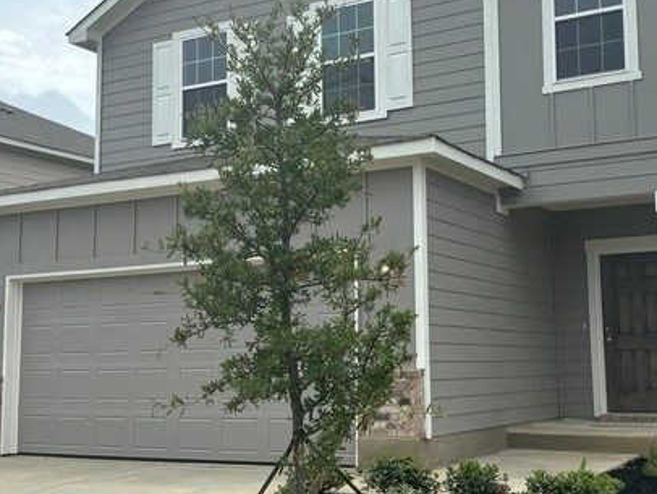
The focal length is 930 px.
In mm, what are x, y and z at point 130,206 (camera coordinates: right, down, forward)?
(-2222, -458, 10670)

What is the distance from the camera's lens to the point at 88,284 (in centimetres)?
1106

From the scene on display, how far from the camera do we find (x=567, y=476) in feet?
19.7

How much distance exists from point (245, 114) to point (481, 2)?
6.95 m

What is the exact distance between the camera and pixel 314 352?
4273 millimetres

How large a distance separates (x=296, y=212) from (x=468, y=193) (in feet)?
18.3

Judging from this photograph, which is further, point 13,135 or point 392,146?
point 13,135

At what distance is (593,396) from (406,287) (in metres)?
4.04

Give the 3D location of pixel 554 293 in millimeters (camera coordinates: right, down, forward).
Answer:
(2905, 607, 11831)

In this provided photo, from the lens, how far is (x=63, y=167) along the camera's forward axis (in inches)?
758

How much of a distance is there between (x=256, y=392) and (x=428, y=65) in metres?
7.48

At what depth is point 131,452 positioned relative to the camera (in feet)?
34.5

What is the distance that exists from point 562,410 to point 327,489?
219 inches

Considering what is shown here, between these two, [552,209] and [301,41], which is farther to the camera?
[552,209]

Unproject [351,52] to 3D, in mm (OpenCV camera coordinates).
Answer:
(123, -1021, 4875)

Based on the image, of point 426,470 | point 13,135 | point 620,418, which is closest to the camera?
point 426,470

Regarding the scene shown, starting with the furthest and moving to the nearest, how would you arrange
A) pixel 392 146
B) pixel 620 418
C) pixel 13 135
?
pixel 13 135, pixel 620 418, pixel 392 146

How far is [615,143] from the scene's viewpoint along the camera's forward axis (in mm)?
9845

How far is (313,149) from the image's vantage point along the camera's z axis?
175 inches

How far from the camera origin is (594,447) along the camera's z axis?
9521 mm

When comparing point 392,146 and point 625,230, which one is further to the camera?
point 625,230

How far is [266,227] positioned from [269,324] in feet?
1.54

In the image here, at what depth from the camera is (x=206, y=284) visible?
14.4ft
